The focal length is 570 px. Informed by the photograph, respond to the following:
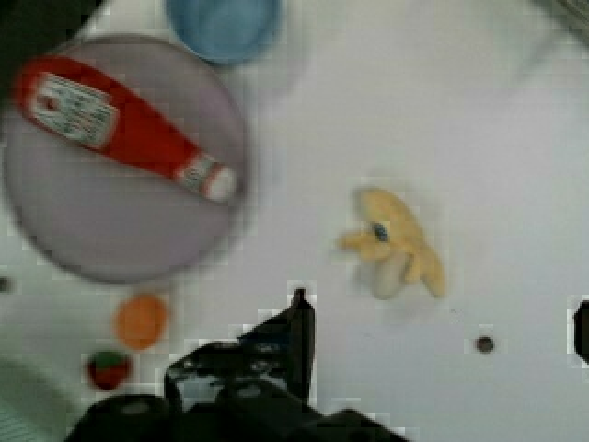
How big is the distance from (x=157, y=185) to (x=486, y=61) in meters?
0.355

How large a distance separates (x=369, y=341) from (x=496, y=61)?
314 mm

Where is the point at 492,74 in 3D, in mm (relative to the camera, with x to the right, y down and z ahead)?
(203, -150, 570)

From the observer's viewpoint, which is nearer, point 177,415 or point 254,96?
point 177,415

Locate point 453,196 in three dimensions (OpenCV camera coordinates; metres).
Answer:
(0.162, -0.025, 0.569)

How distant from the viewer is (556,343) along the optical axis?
56.0 centimetres

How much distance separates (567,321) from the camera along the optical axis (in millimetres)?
560

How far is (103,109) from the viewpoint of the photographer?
1.651 feet

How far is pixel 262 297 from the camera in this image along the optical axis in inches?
22.56

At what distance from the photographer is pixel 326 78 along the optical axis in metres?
0.576

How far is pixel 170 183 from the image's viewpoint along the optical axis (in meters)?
0.564

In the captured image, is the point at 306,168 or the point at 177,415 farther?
the point at 306,168

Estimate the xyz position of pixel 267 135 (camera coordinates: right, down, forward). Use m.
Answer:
(-0.027, -0.087, 0.577)

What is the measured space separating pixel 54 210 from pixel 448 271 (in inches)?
15.42

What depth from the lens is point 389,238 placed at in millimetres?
558

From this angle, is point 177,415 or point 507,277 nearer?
point 177,415

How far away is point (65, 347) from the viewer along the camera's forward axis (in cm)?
57.9

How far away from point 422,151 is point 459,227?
8.6cm

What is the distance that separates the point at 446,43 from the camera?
57.2 centimetres

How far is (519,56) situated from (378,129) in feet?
0.541

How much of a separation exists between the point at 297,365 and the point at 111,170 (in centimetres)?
48.8
